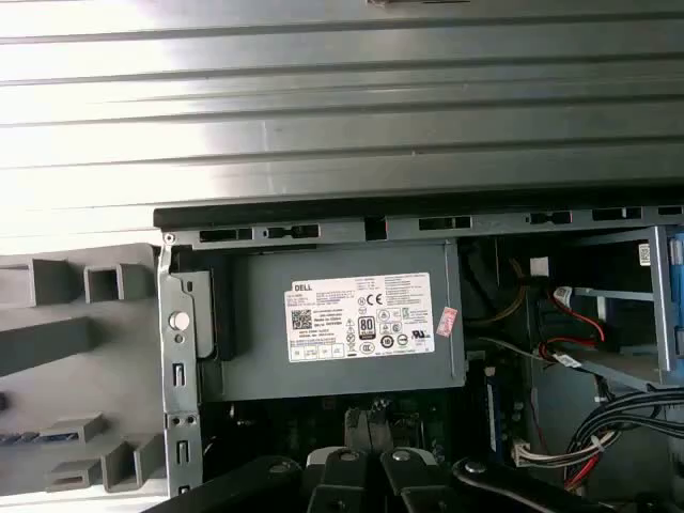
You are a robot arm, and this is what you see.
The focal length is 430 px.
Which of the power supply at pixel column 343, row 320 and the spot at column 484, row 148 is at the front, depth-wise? Looking at the power supply at pixel column 343, row 320 and the spot at column 484, row 148, what sits nearer the lens is the power supply at pixel column 343, row 320.
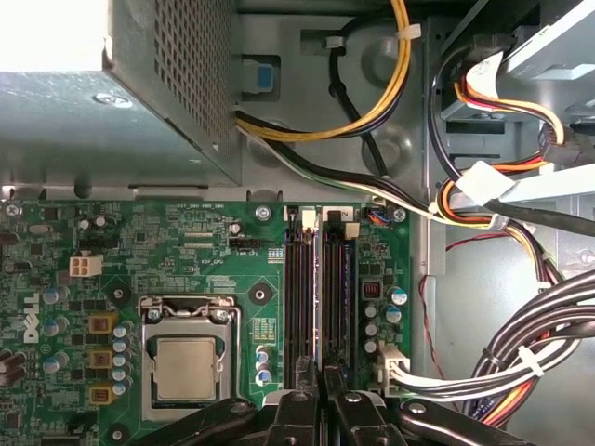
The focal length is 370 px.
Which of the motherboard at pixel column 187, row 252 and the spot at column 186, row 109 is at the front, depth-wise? Looking at the motherboard at pixel column 187, row 252 and the spot at column 186, row 109, what sits nearer the lens is the spot at column 186, row 109.
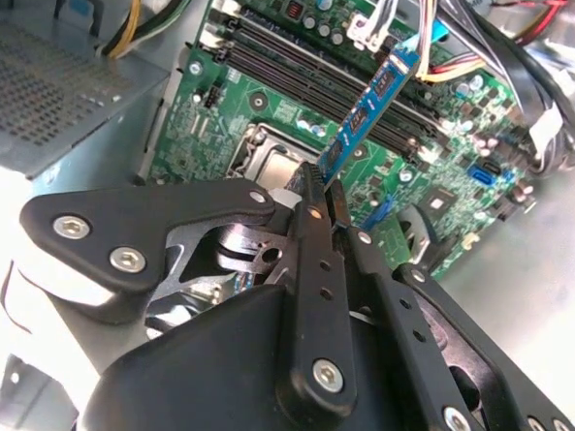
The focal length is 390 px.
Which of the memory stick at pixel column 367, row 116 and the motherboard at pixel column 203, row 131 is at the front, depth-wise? Looking at the memory stick at pixel column 367, row 116 and the motherboard at pixel column 203, row 131, what sits nearer the lens is the memory stick.
